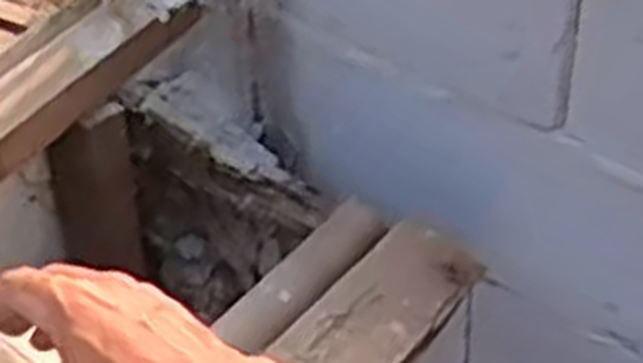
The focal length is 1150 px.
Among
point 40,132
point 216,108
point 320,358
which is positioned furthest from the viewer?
point 216,108

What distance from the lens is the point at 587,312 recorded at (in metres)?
1.025

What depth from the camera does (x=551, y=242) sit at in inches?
39.46

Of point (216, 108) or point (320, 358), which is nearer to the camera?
point (320, 358)

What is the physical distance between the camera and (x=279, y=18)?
1.049 metres

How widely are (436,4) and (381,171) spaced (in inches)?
8.18

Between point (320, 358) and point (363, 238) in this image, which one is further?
point (363, 238)

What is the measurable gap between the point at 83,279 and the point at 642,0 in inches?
17.52

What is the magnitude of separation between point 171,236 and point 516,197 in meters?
0.398

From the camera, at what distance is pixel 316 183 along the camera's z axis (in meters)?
1.138

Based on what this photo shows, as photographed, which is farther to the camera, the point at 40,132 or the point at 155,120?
the point at 155,120

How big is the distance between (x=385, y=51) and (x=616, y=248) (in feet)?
0.861

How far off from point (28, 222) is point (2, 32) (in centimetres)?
19.5

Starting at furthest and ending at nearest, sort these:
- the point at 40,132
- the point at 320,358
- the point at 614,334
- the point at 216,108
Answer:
1. the point at 216,108
2. the point at 614,334
3. the point at 40,132
4. the point at 320,358

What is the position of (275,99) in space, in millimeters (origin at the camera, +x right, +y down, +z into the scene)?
(-43, -79, 1113)

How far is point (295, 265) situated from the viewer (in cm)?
91.3

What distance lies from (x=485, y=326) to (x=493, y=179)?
0.177m

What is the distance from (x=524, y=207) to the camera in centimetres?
99.5

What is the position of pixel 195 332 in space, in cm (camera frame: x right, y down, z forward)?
(-6.1, 7.4, 57.1)

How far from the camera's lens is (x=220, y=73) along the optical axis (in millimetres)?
1134

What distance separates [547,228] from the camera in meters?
0.993

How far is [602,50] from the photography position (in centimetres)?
84.3

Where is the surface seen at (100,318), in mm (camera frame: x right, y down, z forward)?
(-103, 64, 555)
